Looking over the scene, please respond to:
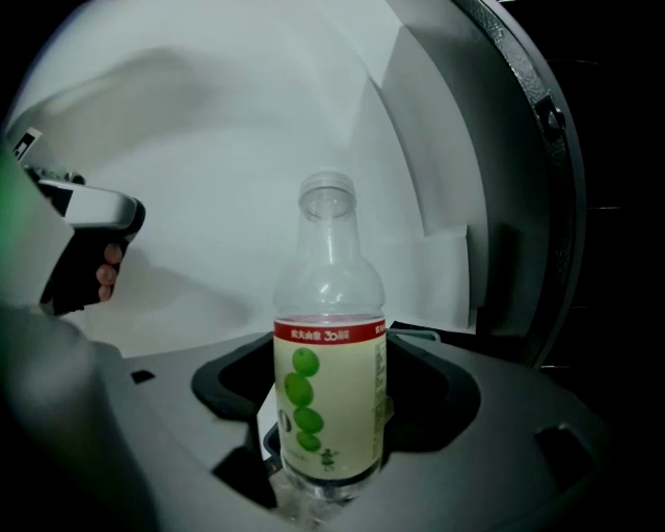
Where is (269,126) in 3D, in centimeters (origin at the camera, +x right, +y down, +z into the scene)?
(-13.3, -28.9, 25.7)

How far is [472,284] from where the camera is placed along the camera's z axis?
1.302 ft

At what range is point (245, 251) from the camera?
251 mm

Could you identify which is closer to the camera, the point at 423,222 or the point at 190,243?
the point at 190,243

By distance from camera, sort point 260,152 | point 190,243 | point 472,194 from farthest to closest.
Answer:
point 472,194 > point 260,152 > point 190,243

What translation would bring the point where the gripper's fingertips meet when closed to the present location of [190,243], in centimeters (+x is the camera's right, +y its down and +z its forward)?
(-21.4, -8.2, 8.7)

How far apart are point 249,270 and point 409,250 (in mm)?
402

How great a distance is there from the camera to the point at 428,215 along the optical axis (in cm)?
40.4

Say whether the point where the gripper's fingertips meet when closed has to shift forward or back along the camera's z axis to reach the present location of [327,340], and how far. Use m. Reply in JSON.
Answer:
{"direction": "back", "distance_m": 0.051}

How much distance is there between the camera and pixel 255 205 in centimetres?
25.8

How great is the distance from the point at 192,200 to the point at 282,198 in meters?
0.160

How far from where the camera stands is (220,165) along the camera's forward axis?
0.210 meters

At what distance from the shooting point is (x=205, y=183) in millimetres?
198

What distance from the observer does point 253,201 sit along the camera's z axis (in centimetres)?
25.5

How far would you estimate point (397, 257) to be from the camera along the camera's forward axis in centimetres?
45.0

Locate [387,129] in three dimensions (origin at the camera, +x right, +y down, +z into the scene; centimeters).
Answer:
(13.9, -33.8, 31.5)

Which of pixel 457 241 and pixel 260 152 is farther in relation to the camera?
pixel 457 241

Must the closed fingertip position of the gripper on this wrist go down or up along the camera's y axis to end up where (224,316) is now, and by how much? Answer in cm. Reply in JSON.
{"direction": "down", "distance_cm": 3.9}

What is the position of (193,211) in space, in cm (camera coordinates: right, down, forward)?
(-21.9, -8.0, 19.3)

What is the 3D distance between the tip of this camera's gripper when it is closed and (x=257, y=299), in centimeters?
20.3

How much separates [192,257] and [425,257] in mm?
512

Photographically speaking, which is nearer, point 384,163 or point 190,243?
point 190,243

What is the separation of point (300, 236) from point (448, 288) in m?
0.414

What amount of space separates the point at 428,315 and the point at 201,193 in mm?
649

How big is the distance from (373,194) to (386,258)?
19.5 centimetres

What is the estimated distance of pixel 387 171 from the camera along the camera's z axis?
1.210 ft

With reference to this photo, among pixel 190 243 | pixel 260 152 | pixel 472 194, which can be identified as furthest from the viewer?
pixel 472 194
